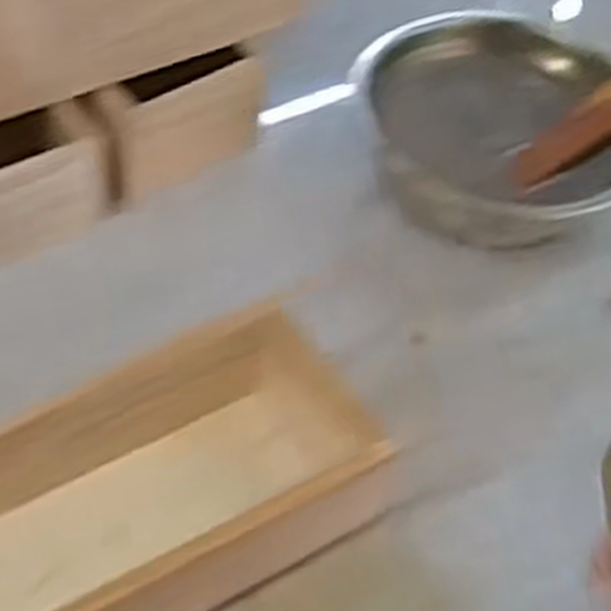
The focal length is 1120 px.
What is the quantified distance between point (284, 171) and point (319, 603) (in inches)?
9.92

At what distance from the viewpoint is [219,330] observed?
20.16 inches

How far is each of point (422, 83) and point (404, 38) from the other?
0.03 meters

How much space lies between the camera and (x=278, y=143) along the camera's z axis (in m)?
0.65

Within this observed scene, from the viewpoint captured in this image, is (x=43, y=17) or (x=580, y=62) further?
(x=580, y=62)

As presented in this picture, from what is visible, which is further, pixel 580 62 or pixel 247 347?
pixel 580 62

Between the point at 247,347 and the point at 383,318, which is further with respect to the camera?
the point at 383,318

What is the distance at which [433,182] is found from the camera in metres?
0.67

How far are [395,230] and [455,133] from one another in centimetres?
7.2

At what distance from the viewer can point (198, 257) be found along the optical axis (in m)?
0.63

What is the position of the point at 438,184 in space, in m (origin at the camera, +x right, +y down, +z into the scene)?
(0.075, -0.069, 0.668)

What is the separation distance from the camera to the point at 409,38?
709 mm

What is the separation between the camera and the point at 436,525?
55.2cm

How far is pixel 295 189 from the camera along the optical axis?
25.31 inches

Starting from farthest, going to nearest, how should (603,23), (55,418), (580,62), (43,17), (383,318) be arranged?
(603,23) > (580,62) > (383,318) > (43,17) > (55,418)

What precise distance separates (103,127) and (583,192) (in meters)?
0.28

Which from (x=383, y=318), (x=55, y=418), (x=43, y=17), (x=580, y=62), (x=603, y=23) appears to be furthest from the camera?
(x=603, y=23)

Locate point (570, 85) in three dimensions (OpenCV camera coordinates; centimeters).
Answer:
(15.7, -13.1, 71.1)

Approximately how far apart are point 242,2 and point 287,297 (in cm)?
17.6

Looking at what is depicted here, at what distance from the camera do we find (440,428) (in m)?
0.60

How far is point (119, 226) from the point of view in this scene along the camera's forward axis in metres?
0.63

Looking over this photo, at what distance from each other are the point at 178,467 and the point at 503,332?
20.2 centimetres

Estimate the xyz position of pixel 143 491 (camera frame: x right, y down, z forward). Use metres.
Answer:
(-0.082, 0.095, 0.560)
